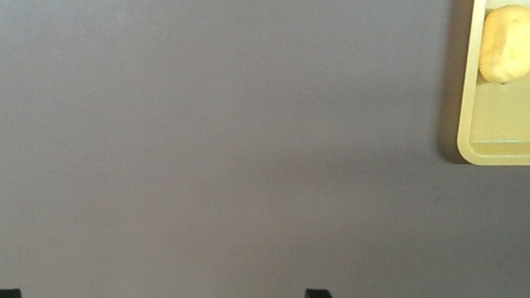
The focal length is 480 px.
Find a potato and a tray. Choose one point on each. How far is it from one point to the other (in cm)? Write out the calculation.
Potato: pixel (513, 27), depth: about 55.9 cm
Tray: pixel (526, 120), depth: about 62.2 cm
Gap in the image plane: about 12.2 cm
Depth gap = 62.2 - 55.9 = 6.3 cm
Distance = sqrt(gap in the image plane^2 + depth gap^2) = sqrt(12.2^2 + 6.3^2) = 13.7 cm
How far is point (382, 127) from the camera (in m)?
0.629
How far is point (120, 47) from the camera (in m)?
0.617
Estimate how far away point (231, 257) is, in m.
0.675
